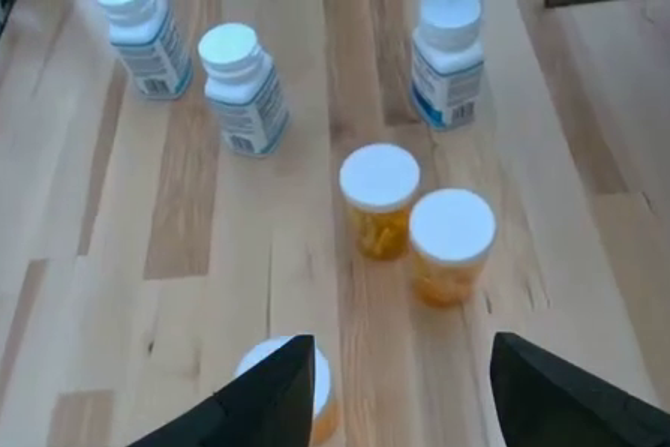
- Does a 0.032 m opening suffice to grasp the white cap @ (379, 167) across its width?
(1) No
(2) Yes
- 1
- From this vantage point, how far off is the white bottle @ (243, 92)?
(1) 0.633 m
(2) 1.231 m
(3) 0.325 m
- 3
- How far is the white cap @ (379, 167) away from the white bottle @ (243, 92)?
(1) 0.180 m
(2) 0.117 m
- 2
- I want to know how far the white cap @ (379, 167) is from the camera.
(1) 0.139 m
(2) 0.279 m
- 2
